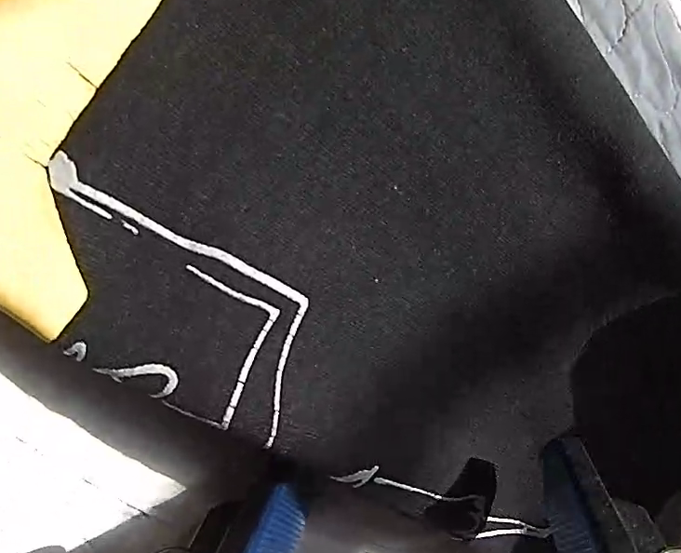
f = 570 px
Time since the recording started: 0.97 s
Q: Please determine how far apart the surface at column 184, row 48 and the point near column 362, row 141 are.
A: 1.3 in
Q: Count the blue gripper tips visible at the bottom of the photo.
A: Two blue tips
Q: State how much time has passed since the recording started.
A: 0.97 s have passed since the recording started.
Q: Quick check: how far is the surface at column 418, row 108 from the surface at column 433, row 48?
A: 0.5 in
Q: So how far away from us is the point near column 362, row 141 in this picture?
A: 3.8 in
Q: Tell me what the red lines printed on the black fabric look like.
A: The lines on the black fabric are white or pale grey rather than red, and they form thin angular and curved strokes.
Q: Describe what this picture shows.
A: A close view of dark fabric with a pale line design, with yellow material at the upper left, grey quilted material at the upper right, and gripper fingertips along the bottom.
